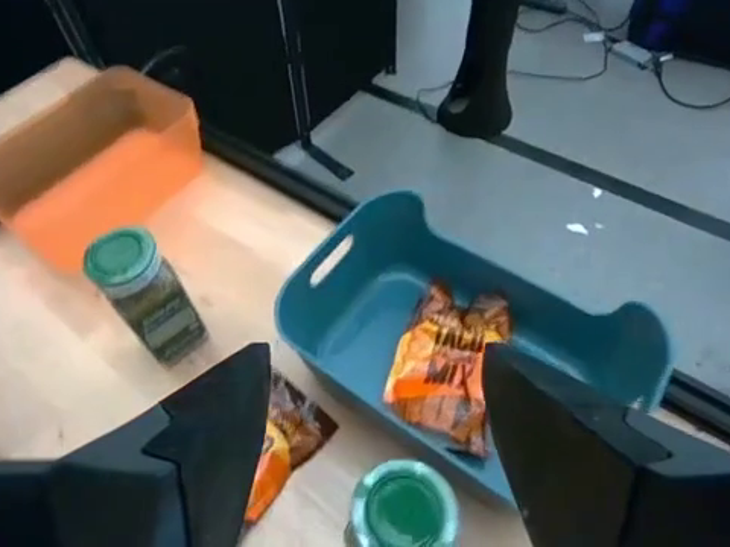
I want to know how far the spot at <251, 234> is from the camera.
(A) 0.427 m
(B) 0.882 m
A

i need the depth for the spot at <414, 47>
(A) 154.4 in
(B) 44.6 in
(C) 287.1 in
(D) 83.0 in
D

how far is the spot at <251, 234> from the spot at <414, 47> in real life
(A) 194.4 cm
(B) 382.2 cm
A

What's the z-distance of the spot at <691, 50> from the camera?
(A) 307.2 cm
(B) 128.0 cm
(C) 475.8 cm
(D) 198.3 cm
D

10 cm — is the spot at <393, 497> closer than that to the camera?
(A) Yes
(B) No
B

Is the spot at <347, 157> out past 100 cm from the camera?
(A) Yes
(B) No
A

